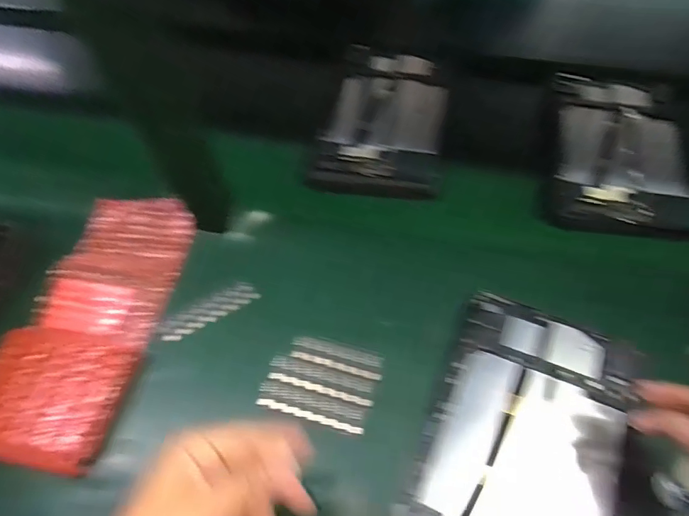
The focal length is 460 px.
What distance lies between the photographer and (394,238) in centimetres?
60.6

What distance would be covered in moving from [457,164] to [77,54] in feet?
2.337

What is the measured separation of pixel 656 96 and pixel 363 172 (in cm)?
39.5

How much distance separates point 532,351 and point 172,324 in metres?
0.339

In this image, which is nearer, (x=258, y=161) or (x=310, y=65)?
(x=258, y=161)

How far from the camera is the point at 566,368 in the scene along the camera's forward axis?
1.239ft

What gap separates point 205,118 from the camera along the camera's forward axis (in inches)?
36.04

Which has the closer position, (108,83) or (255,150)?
(255,150)

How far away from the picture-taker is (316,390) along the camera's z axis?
420mm

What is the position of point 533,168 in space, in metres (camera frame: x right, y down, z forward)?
(0.221, -0.104, 0.525)

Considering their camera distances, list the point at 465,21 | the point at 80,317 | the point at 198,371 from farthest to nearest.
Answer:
the point at 465,21 > the point at 198,371 > the point at 80,317

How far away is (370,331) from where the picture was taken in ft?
1.927

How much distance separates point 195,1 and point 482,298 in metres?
0.767

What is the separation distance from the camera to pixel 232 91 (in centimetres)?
90.3

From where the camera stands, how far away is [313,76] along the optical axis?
88.8 centimetres

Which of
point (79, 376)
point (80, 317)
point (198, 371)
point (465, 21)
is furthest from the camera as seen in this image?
point (465, 21)

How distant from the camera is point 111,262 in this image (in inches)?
20.08

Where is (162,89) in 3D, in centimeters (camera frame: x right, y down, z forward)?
(-33.8, -31.5, 90.0)

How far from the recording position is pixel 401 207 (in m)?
0.606

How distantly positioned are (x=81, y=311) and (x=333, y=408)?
10.54 inches

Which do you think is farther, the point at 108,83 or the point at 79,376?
the point at 108,83

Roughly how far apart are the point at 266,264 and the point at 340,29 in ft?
1.594

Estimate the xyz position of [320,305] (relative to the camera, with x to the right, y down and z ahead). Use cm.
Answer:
(-3.1, 6.4, 62.4)
